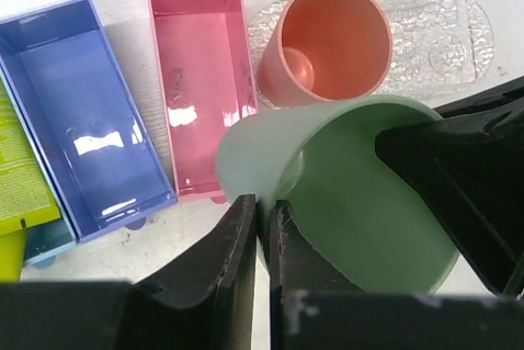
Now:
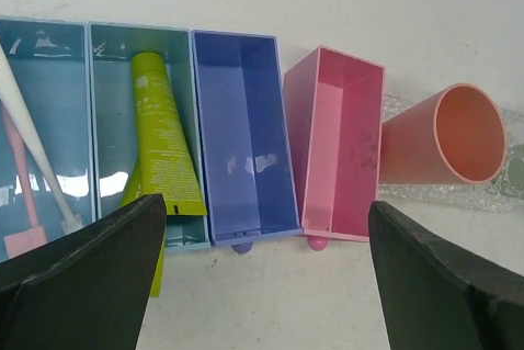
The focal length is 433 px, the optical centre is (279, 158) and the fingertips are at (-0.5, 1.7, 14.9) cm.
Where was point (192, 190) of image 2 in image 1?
[40, 197]
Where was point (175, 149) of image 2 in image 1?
[14, 159]
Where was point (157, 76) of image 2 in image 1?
out of view
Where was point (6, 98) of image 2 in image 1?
out of view
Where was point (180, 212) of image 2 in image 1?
[28, 224]
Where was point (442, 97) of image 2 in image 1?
[286, 11]
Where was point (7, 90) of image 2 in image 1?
out of view
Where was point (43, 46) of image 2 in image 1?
out of view
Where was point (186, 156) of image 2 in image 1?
[29, 162]
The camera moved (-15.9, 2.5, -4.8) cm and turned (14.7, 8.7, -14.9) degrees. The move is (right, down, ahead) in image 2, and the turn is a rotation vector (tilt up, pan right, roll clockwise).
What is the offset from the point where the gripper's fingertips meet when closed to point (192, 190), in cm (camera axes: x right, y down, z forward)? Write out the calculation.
Match in image 1: (40, 197)
Lens distortion: small
Without the rotation = (40, 197) rotated by (-14.7, -8.7, 14.9) degrees = (-85, 240)
Shift in x = -85 - 192 = -277 px
Pixels from centre = -85 - 279 = -364 px
Depth = (focal length * move right - pixels from centre * move ahead) / shift = (433 * (-15.9) - (-364) * (-4.8)) / (-277) = (-6884.7 - 1747.2) / (-277) = -8631.9 / (-277) = 31.2 cm
Right of the camera = (x - centre x) * depth / focal length = (192 - 279) * 31.2 / 433 = -6.3 cm
Down from the camera = (y - centre y) * depth / focal length = (190 - 158) * 31.2 / 433 = 2.3 cm
Offset = (right, down, depth) - fingertips = (-6.3, 2.3, 31.2) - (-0.5, 1.7, 14.9) = (-5.8, 0.6, 16.3) cm
Between the fingers? no
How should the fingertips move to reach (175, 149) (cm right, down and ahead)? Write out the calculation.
Match in image 1: (14, 159)
Lens distortion: small
Without the rotation = (14, 159) rotated by (-14.7, -8.7, 14.9) degrees = (-96, 190)
Shift in x = -96 - 175 = -271 px
Pixels from centre = -96 - 279 = -375 px
Depth = (focal length * move right - pixels from centre * move ahead) / shift = (433 * (-15.9) - (-375) * (-4.8)) / (-271) = (-6884.7 - 1800) / (-271) = -8684.7 / (-271) = 32.0 cm
Right of the camera = (x - centre x) * depth / focal length = (175 - 279) * 32.0 / 433 = -7.7 cm
Down from the camera = (y - centre y) * depth / focal length = (149 - 158) * 32.0 / 433 = -0.7 cm
Offset = (right, down, depth) - fingertips = (-7.7, -0.7, 32.0) - (-0.5, 1.7, 14.9) = (-7.2, -2.4, 17.1) cm
Between the fingers? no
